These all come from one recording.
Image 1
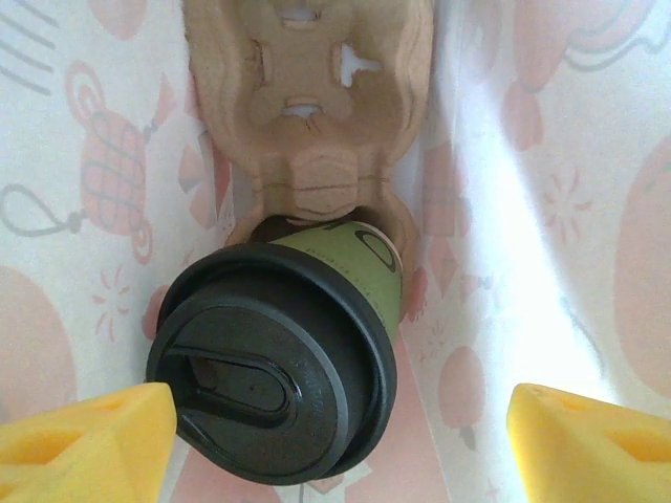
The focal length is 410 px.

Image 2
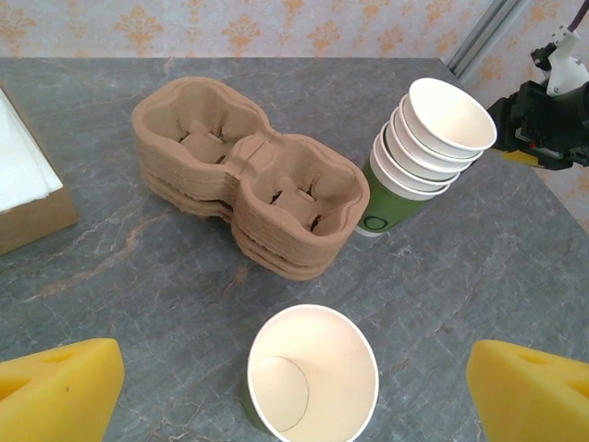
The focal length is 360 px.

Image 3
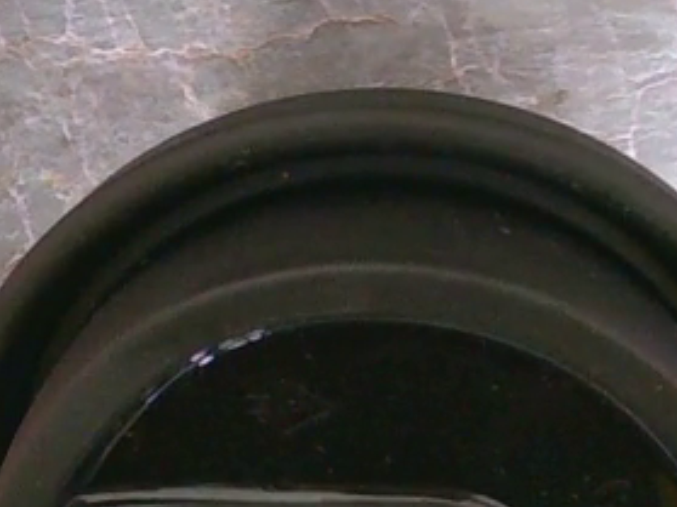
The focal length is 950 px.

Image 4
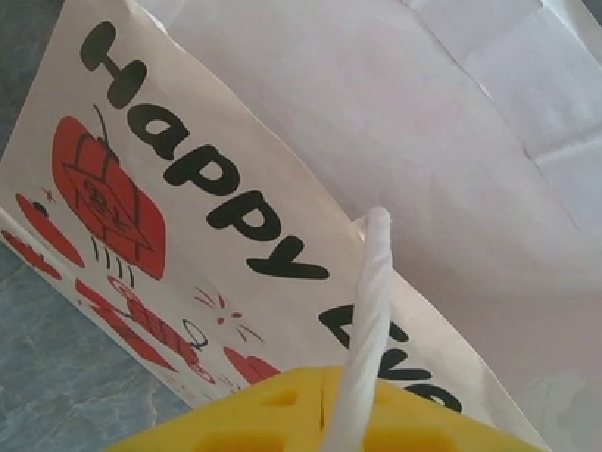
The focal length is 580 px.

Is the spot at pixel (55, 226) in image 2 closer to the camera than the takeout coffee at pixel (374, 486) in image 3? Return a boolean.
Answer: False
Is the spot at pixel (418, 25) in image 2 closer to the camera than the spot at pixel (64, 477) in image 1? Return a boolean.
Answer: False
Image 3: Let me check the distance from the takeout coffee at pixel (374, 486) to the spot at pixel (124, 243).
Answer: Roughly 3.2 centimetres
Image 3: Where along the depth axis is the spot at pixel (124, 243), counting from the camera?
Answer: Roughly 9.0 centimetres
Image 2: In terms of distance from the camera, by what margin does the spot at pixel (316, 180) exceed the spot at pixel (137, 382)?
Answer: Roughly 5.7 centimetres
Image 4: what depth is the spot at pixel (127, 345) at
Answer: Roughly 32.4 centimetres
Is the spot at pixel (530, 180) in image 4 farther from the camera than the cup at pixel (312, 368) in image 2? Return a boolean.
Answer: False
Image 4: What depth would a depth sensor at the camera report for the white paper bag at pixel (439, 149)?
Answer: Roughly 25.4 centimetres
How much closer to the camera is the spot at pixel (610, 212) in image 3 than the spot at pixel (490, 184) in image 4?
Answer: 16.5 centimetres
